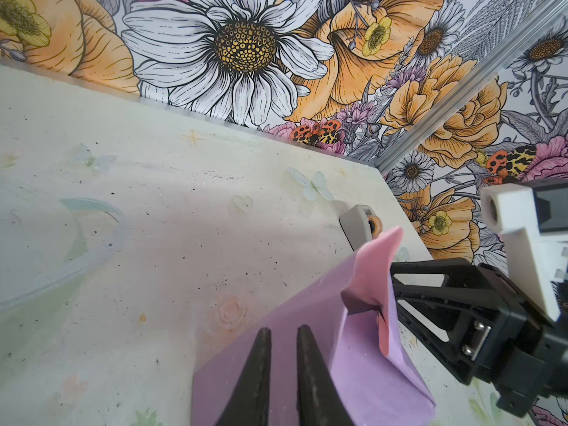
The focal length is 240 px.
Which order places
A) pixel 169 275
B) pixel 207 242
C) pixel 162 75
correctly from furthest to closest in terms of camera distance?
1. pixel 162 75
2. pixel 207 242
3. pixel 169 275

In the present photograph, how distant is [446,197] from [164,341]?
2.422 ft

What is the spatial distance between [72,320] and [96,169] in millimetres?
163

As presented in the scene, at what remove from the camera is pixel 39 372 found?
0.598 ft

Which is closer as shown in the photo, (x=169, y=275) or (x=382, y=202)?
(x=169, y=275)

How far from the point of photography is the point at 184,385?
0.729 feet

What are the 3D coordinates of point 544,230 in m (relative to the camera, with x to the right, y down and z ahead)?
(0.177, 0.011, 0.162)

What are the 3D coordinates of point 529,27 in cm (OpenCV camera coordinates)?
(55.5, -39.1, 52.2)

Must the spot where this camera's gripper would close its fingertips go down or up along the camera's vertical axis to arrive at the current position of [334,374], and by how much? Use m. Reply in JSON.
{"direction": "down", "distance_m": 0.029}

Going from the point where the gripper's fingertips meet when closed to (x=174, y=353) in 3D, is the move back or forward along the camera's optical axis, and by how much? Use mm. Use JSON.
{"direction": "forward", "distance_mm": 135}

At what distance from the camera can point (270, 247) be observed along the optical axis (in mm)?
362

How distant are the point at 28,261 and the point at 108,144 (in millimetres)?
160

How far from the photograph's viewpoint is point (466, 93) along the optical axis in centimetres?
62.5

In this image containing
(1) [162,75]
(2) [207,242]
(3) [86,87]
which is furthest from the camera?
(1) [162,75]

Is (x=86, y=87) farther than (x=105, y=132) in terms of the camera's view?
Yes

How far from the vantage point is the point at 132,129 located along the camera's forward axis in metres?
0.344

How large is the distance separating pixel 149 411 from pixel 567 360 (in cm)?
30.6

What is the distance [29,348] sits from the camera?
0.610 feet

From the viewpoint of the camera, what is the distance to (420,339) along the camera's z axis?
7.71 inches

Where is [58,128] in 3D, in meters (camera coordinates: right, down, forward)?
(-0.272, -0.095, 0.287)

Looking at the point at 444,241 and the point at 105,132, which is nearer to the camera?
the point at 105,132

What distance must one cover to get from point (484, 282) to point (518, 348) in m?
0.046

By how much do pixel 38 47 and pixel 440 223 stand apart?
895 mm

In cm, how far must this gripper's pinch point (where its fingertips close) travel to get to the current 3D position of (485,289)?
16.6

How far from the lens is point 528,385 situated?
159 mm

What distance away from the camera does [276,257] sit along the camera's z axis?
355 millimetres

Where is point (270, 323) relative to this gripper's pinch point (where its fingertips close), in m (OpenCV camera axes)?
(-0.008, 0.010, 0.041)
